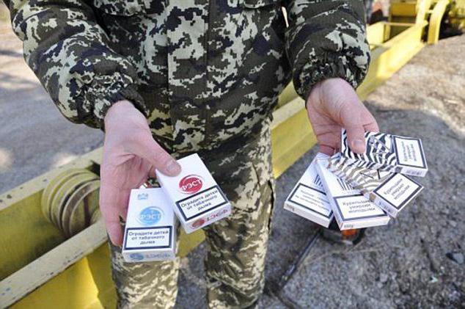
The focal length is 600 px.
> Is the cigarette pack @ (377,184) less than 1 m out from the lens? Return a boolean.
True
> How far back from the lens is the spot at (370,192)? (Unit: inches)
21.3 in
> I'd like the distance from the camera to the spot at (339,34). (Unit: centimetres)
53.9 cm
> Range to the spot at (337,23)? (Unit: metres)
0.546 m
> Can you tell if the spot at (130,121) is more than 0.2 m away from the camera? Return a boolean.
True
